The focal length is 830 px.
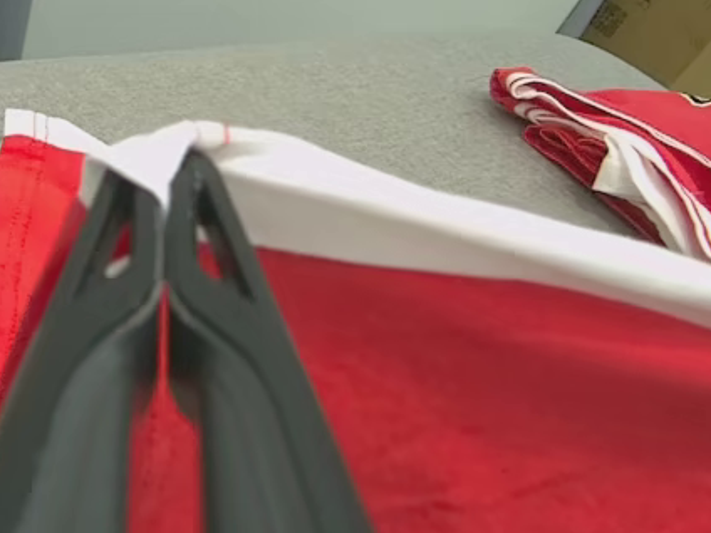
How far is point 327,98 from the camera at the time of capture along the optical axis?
1.208 feet

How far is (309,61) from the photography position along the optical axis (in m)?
0.389

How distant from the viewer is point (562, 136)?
41.2 centimetres

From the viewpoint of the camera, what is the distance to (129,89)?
31.0 cm

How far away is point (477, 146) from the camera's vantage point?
39.4 cm
